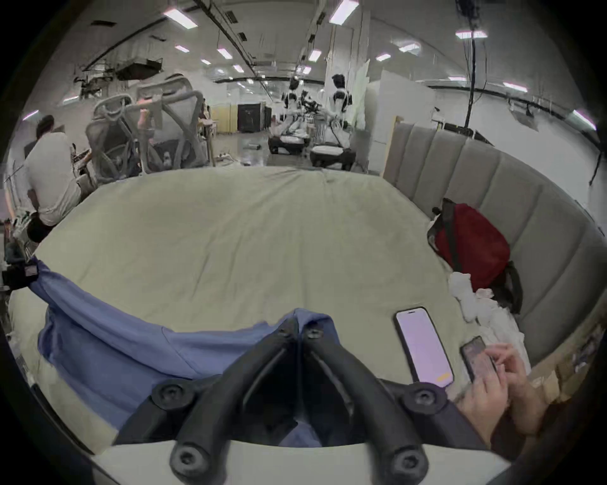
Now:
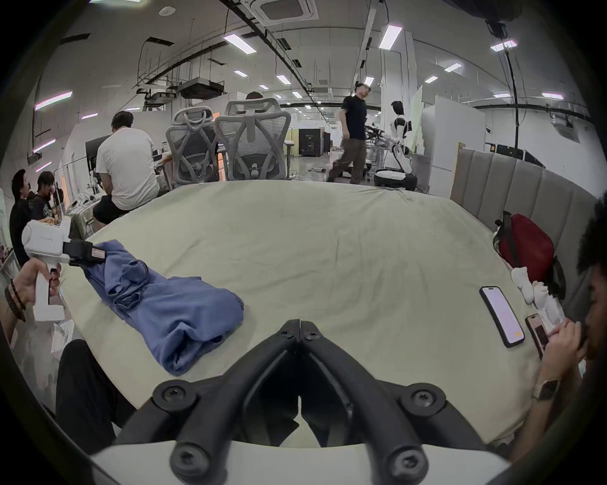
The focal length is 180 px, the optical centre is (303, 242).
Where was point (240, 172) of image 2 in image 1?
[154, 163]
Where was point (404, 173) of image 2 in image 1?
[342, 148]
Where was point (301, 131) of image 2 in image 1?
[240, 106]
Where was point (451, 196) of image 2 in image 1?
[384, 174]
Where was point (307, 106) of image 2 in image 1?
[250, 80]
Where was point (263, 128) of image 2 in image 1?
[173, 113]
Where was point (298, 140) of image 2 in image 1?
[237, 117]
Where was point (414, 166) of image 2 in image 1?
[354, 141]
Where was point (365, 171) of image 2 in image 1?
[302, 147]
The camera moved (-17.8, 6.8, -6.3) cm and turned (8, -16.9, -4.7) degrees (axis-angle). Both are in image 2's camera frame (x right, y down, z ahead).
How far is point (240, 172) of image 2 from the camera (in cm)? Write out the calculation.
Match in image 1: (154, 163)
Lens distortion: too large to triangulate
Depth by eye ~ 125.0 cm
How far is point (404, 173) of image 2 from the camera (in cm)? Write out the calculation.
Match in image 1: (342, 148)
Lens distortion: too large to triangulate
Depth by eye ~ 241.6 cm
